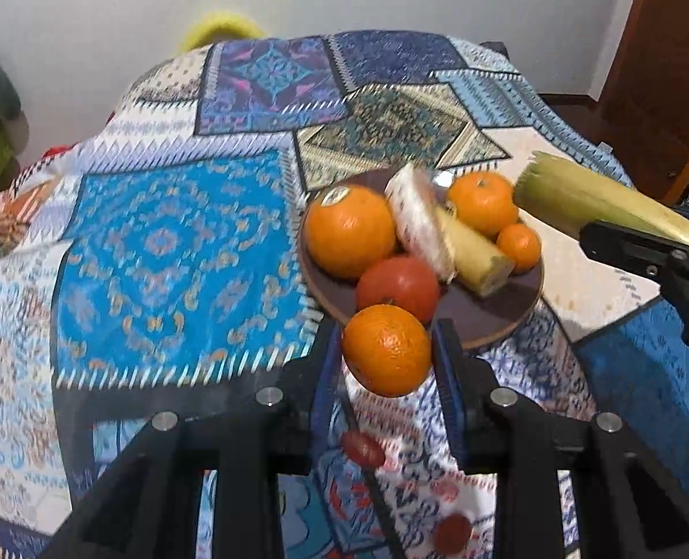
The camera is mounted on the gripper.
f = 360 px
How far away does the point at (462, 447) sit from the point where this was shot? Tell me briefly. Roughly 7.0 centimeters.
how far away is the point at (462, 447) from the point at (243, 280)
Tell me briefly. 21.4 centimeters or so.
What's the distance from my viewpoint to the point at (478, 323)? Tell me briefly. The point at (478, 323) sits about 22.8 centimeters away.
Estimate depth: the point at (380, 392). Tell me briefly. Maybe 11.7 centimeters.
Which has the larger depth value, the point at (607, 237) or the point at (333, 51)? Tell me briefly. The point at (333, 51), I'd say.
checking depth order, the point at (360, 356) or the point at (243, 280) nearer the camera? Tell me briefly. The point at (360, 356) is closest.
